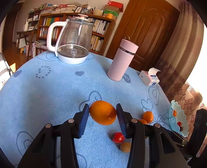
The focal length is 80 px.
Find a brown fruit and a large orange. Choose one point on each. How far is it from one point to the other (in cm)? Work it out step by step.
Brown fruit: at (125, 147), depth ≈ 12.2 cm
Large orange: at (103, 112), depth ≈ 10.6 cm
Gap in the image plane ≈ 10.0 cm
Depth gap = 12.2 - 10.6 = 1.6 cm
Total distance = sqrt(gap in the image plane^2 + depth gap^2) = sqrt(10.0^2 + 1.6^2) = 10.1 cm
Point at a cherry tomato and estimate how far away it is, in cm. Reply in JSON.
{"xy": [118, 137], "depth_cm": 13.5}
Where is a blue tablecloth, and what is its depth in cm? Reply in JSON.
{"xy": [52, 90], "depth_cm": 17.7}
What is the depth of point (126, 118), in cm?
8.0
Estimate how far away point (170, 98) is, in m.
0.72
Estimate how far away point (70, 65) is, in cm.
28.6
